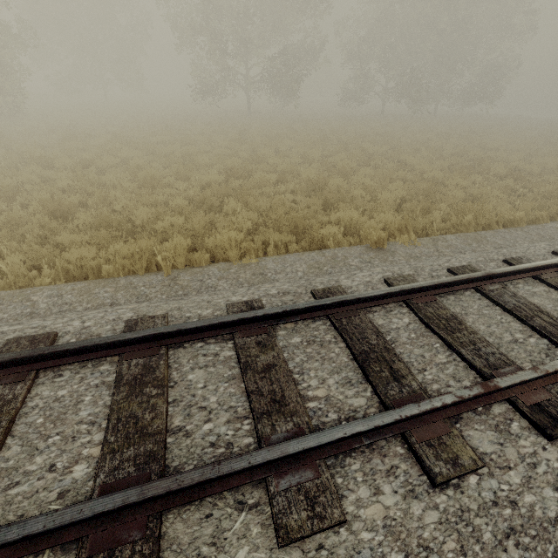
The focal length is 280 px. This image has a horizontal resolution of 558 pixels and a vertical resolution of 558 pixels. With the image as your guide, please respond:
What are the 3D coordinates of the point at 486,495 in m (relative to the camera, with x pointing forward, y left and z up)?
(2.09, -1.55, -1.62)

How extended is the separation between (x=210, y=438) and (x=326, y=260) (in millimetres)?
3564

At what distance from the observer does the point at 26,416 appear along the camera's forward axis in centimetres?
248

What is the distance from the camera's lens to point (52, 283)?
4707mm

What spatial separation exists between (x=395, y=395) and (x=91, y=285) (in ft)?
14.6

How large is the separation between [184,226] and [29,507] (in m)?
5.35

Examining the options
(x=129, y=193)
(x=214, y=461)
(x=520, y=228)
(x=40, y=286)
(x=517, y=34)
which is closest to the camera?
(x=214, y=461)

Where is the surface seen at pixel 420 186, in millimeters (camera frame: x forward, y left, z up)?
(8977, -4558, 2988)

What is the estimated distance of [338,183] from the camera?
9148 millimetres

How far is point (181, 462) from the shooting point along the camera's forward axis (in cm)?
221

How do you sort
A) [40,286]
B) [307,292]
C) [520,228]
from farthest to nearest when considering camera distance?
[520,228], [40,286], [307,292]

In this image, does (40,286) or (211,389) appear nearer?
(211,389)

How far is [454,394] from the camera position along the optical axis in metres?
2.51

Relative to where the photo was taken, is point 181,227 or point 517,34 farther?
point 517,34

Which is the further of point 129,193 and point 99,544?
point 129,193

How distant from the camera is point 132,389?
266cm

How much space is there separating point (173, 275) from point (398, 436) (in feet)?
12.6

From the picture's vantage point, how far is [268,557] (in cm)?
178

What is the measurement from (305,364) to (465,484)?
62.3 inches

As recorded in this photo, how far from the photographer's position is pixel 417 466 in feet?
7.31

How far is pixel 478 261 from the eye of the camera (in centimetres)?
498
